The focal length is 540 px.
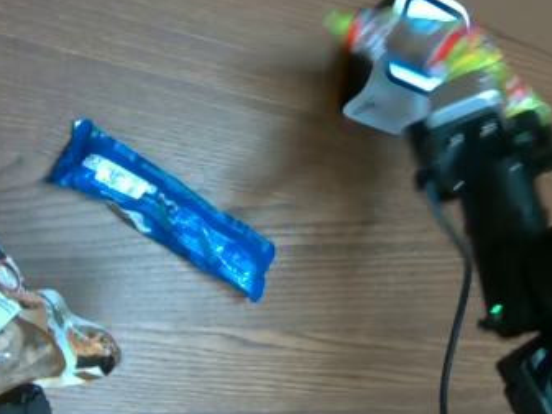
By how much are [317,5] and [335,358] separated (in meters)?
0.35

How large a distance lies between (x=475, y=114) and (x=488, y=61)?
82mm

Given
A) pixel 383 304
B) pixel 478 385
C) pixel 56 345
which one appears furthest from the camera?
pixel 478 385

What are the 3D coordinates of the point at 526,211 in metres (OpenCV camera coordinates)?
(0.170, 0.003, 0.347)

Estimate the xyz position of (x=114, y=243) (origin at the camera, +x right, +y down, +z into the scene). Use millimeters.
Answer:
(-130, 30, 445)

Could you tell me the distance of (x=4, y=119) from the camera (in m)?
0.42

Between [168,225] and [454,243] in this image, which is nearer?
[168,225]

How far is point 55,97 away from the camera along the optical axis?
17.30 inches

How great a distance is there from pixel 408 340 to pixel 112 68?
0.39 meters

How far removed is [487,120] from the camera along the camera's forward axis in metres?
0.32

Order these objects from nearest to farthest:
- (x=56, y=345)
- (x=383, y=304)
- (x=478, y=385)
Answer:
(x=56, y=345), (x=383, y=304), (x=478, y=385)

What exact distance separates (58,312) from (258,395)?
0.19m

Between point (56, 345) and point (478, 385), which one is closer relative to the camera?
point (56, 345)

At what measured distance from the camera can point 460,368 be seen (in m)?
0.58

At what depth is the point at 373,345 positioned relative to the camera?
53.3 centimetres

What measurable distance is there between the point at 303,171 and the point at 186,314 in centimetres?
17.3

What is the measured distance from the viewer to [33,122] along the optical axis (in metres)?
0.43

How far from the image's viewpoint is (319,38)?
21.32 inches

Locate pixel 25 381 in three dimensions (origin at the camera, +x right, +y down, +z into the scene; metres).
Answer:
(-0.168, 0.119, 0.371)

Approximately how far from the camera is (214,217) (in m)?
0.45

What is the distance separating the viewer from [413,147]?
1.130 ft

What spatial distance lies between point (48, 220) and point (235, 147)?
168 mm

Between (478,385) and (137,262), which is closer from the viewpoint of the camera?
(137,262)
